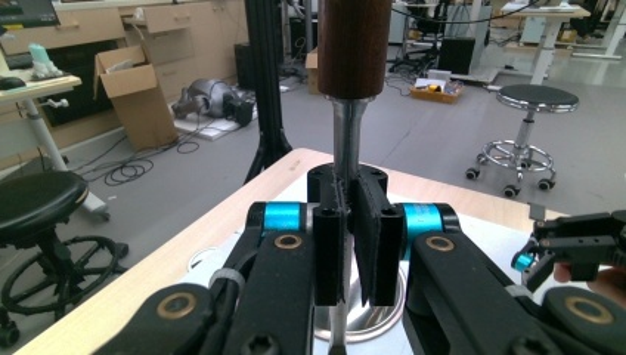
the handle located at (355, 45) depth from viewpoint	8 cm
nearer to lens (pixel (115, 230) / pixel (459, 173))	pixel (115, 230)
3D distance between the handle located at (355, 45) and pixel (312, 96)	296 cm
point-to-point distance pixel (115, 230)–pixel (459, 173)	177 cm
